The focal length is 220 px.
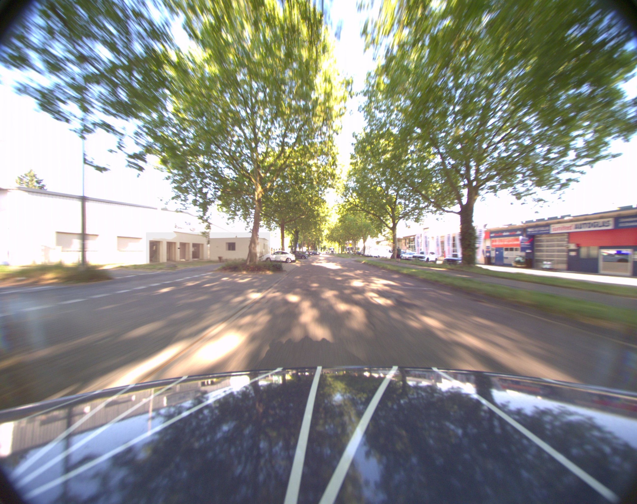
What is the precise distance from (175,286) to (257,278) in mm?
4270

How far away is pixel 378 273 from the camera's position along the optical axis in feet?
66.9

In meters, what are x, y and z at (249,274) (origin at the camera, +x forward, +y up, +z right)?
(14.34, -1.27, -4.52)

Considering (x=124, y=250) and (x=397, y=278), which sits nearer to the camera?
(x=397, y=278)

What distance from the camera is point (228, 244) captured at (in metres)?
44.1

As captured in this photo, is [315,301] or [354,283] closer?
[315,301]

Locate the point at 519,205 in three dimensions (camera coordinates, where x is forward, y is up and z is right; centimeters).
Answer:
(1633, 360, 1460)

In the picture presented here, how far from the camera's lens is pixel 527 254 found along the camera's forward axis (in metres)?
26.1

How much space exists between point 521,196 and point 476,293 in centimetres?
1595

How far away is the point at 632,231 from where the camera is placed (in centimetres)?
1751

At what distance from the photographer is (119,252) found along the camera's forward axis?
65.8 feet

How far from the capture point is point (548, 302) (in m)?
7.41

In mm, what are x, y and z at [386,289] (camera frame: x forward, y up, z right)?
(11135, -1738, 3340)

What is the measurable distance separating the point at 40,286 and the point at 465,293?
1590 cm

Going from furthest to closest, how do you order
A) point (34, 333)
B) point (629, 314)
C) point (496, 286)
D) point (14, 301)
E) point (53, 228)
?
point (53, 228)
point (496, 286)
point (14, 301)
point (629, 314)
point (34, 333)

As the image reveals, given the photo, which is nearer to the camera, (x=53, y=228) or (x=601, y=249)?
(x=53, y=228)

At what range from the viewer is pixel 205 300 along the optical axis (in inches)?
297

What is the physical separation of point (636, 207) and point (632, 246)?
8733cm

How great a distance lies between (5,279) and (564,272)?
129 feet

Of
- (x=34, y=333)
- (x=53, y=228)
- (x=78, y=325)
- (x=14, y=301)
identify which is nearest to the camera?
(x=34, y=333)

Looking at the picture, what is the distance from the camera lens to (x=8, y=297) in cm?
677

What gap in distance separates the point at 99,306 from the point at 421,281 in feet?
43.7

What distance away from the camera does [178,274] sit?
13321mm
